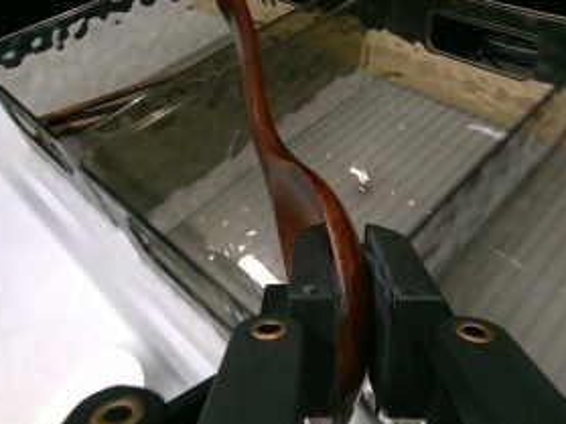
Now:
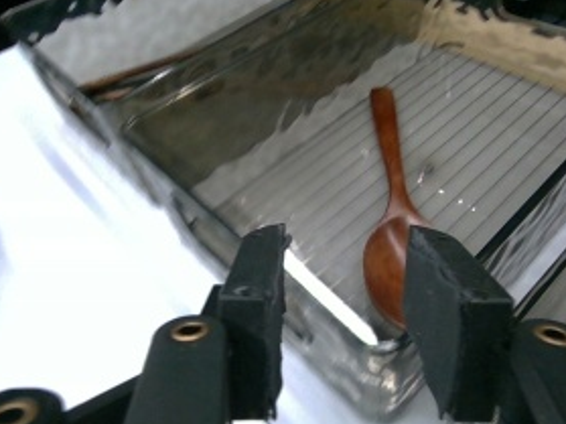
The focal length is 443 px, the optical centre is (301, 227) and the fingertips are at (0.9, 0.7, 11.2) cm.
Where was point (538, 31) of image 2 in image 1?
[463, 63]
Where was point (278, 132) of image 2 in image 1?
[230, 158]
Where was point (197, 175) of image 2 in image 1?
[154, 200]
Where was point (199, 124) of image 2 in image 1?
[155, 153]
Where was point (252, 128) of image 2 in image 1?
[205, 155]
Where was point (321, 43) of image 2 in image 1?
[267, 77]
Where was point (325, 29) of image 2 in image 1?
[271, 64]
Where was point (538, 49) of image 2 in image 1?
[464, 79]
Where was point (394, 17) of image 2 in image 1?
[337, 50]
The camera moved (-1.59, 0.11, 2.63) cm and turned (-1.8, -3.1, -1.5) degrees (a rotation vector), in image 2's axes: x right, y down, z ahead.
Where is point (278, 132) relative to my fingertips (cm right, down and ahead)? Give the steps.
Same point in image 1: (230, 158)
Lens distortion: small
Without the rotation = (230, 158) rotated by (1.8, 3.1, 1.5) degrees = (256, 143)
Parallax in x = 256 - 278 = -22 px
Pixels from centre = 256 - 301 = -45 px
Depth = (focal length · move right - pixels from centre · move ahead) / parallax = (443 · (-1.59) - (-45) · 2.63) / (-22) = (-704.37 - (-118.35)) / (-22) = -586.02 / (-22) = 26.6 cm
Right of the camera = (x - centre x) · depth / focal length = (278 - 301) · 26.6 / 443 = -1.4 cm
Down from the camera = (y - centre y) · depth / focal length = (132 - 227) · 26.6 / 443 = -5.7 cm
From the fingertips = (right, down, depth) - fingertips = (-1.4, -5.7, 26.6) - (0.9, 0.7, 11.2) = (-2.3, -6.4, 15.4) cm
If I closed now, would that point be between the fingertips? no
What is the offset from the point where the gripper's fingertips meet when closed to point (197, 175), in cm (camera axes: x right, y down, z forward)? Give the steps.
Same point in image 1: (154, 200)
Lens distortion: small, but the point shifts too little to triangulate reliably
Depth ≈ 23.8 cm
Right of the camera = (x - centre x) · depth / focal length = (197 - 301) · 23.8 / 443 = -5.6 cm
Down from the camera = (y - centre y) · depth / focal length = (175 - 227) · 23.8 / 443 = -2.8 cm
From the fingertips = (right, down, depth) - fingertips = (-5.6, -2.8, 23.8) - (0.9, 0.7, 11.2) = (-6.5, -3.5, 12.6) cm
If I closed now, would that point be between the fingertips? no
